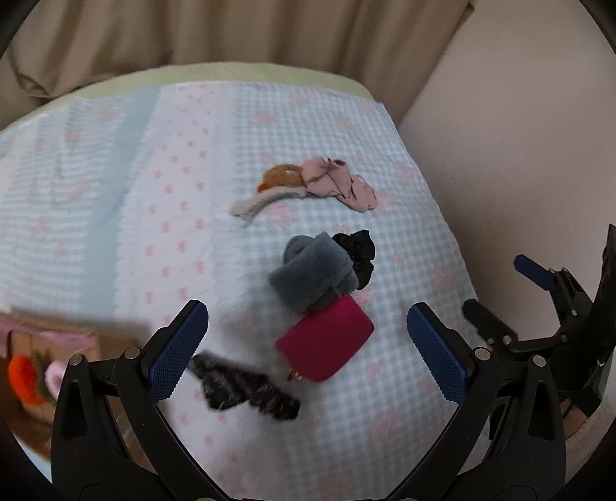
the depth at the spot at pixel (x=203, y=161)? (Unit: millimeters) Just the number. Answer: 285
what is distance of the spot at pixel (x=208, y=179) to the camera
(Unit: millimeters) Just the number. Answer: 277
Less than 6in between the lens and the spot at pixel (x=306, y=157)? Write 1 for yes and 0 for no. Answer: 0
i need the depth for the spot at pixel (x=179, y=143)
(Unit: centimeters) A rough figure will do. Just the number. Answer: 29
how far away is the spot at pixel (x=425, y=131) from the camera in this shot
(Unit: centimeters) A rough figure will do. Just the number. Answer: 57
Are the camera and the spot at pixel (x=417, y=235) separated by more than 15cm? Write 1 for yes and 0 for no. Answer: 1
